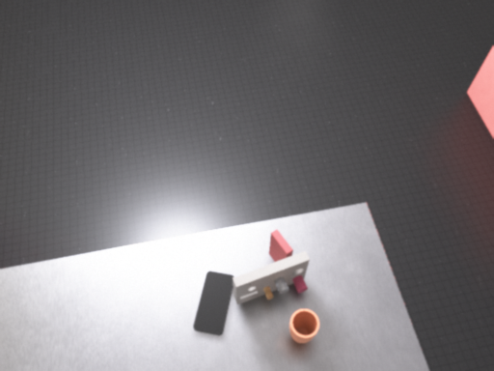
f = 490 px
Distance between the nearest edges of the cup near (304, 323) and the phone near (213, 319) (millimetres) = 147mm
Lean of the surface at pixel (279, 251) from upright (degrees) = 1°
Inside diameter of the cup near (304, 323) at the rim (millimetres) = 52mm
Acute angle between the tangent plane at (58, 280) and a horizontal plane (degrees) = 0°
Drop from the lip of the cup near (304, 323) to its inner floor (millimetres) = 88mm
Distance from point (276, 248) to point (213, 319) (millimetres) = 213mm
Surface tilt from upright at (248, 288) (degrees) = 0°
